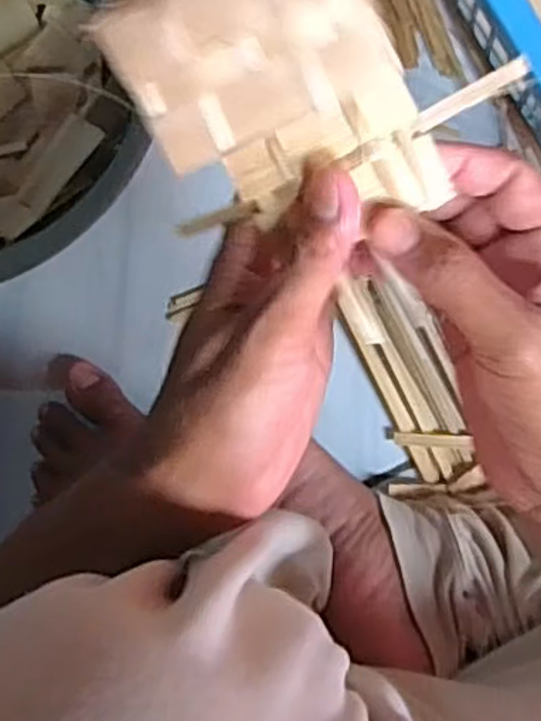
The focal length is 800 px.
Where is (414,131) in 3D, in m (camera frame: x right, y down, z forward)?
(0.052, -0.083, 0.279)

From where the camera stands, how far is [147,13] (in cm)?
20.2

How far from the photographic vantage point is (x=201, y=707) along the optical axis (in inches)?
6.19

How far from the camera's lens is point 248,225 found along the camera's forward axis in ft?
0.974

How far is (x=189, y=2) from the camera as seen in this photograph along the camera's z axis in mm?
201

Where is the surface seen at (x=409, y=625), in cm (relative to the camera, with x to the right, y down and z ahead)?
(8.3, 15.3, 50.1)

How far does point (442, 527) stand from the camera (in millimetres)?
530

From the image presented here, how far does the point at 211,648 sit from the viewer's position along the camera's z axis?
0.180 m

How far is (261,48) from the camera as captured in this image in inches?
8.21

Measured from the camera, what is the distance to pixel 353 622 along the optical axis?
0.497 metres

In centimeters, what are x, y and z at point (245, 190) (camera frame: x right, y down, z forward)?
(-0.9, -6.4, 28.9)

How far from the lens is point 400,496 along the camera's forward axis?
22.30 inches
